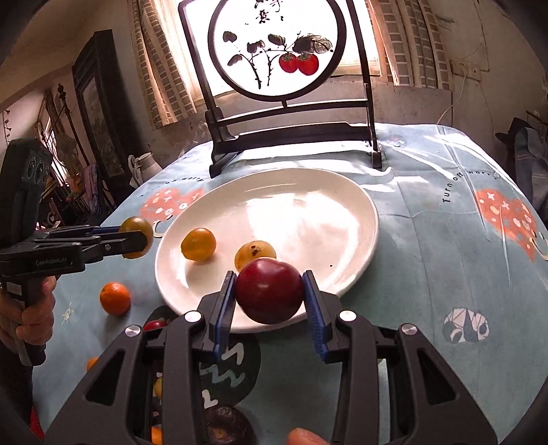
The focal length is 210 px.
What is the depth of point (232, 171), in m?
0.421
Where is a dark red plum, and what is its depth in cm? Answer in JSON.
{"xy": [269, 291], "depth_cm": 9.8}
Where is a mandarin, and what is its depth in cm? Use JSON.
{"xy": [115, 297], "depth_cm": 19.5}
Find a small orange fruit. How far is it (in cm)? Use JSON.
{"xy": [198, 244], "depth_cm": 21.9}
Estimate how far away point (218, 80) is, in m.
0.921
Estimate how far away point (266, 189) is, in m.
0.322
